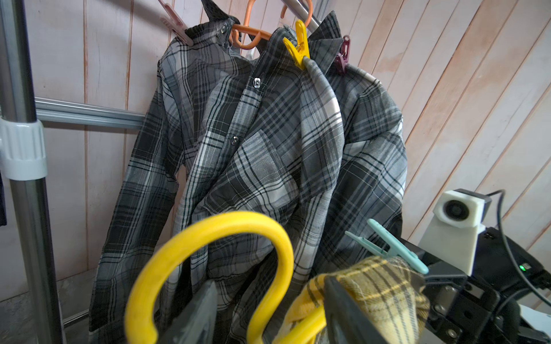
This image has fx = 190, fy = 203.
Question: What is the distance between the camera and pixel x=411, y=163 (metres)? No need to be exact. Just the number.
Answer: 0.60

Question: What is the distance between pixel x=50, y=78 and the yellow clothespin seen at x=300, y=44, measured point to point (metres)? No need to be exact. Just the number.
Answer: 0.42

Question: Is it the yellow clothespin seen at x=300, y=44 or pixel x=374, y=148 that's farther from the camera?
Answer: pixel x=374, y=148

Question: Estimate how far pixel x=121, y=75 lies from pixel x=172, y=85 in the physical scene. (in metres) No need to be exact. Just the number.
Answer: 0.14

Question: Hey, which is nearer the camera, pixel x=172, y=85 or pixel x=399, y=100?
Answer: pixel x=172, y=85

